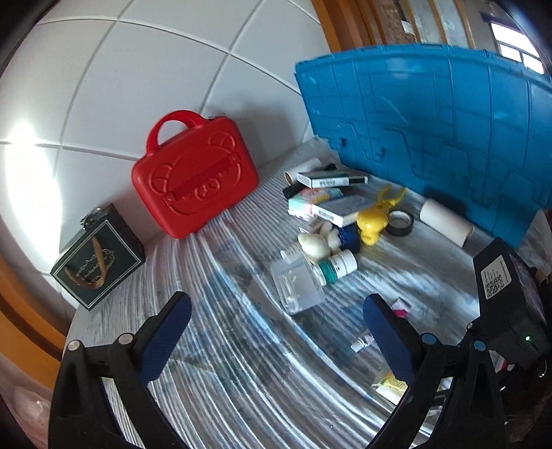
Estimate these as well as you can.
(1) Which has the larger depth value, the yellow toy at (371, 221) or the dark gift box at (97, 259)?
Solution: the dark gift box
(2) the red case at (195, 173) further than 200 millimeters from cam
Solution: yes
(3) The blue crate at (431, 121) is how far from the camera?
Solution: approx. 21.4 centimeters
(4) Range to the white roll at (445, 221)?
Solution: approx. 25.8 centimeters
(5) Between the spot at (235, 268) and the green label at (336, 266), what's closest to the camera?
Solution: the green label at (336, 266)
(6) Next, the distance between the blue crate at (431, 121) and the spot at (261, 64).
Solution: approx. 61.9 centimeters
